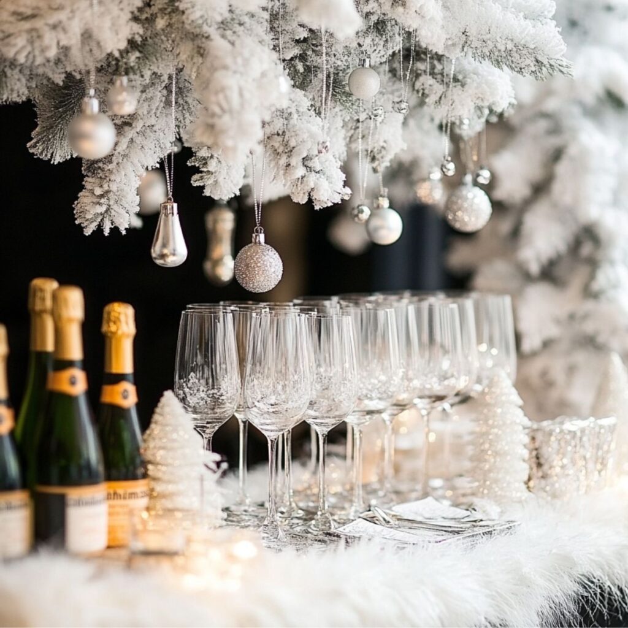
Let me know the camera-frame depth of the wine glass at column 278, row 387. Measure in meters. about 1.654m
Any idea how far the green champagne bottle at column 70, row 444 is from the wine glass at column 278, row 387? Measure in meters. about 0.282m
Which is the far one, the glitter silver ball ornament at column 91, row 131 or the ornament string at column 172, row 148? the ornament string
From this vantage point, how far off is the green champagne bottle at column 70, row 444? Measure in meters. about 1.465m
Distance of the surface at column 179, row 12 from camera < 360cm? yes
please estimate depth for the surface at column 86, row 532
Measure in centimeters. about 146.4cm
